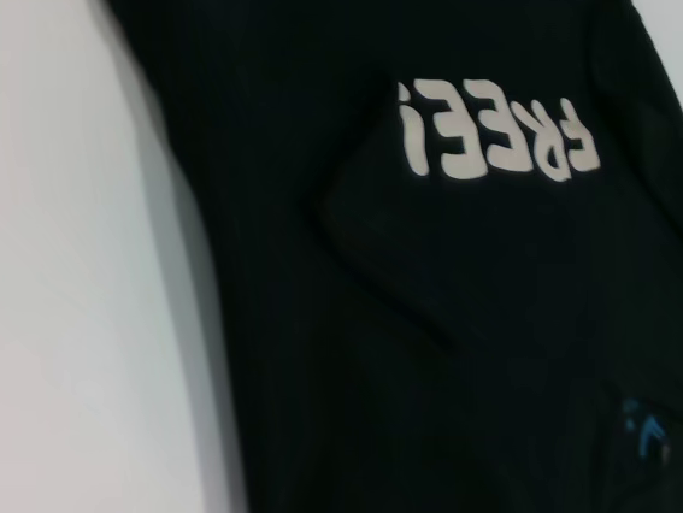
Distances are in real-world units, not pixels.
- the spot at pixel (x=559, y=453) → the spot at pixel (x=501, y=381) length: 4.4cm
- camera-to-spot at pixel (x=7, y=217) distance: 21.1cm
- farther from viewpoint the spot at pixel (x=235, y=505) vs the spot at pixel (x=559, y=453): The spot at pixel (x=559, y=453)
